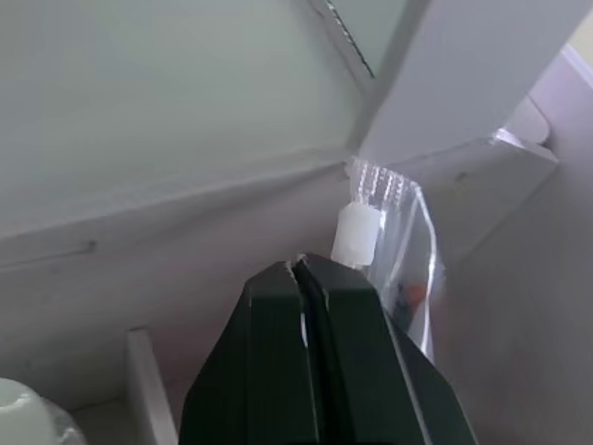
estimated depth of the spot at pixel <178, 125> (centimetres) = 12.0
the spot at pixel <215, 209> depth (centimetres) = 11.2
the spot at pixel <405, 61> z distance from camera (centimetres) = 9.6
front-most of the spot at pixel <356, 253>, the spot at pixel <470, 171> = spot at pixel <356, 253>
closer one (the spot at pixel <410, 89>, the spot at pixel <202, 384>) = spot at pixel <202, 384>
